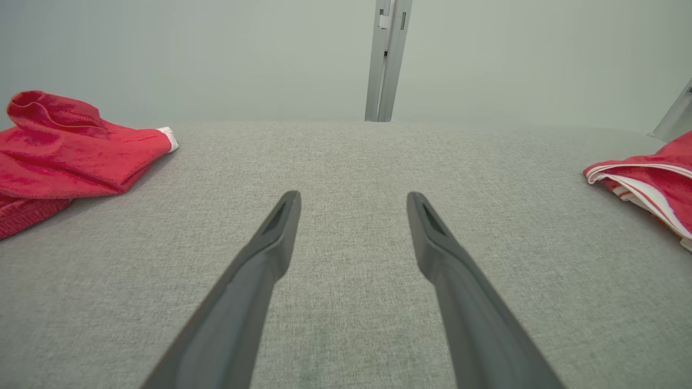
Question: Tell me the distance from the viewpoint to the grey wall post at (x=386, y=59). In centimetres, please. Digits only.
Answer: 64.0

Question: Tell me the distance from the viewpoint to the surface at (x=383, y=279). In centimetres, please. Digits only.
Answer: 18.2

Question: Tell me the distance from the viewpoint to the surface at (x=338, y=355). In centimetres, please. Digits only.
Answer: 14.6

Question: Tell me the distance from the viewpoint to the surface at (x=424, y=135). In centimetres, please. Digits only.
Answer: 37.1

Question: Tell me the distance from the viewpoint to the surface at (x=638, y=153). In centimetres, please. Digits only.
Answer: 38.9

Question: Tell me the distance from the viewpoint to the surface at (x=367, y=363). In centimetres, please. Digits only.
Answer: 14.3

